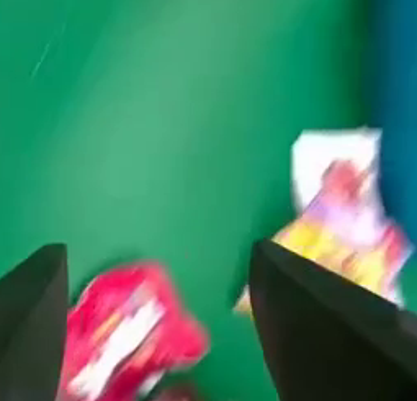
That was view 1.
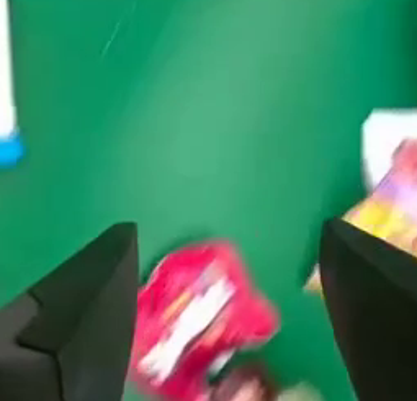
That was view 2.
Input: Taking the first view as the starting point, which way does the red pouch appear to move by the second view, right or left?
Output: Right.
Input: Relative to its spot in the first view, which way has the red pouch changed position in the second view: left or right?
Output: Right.
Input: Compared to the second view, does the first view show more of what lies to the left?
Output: No.
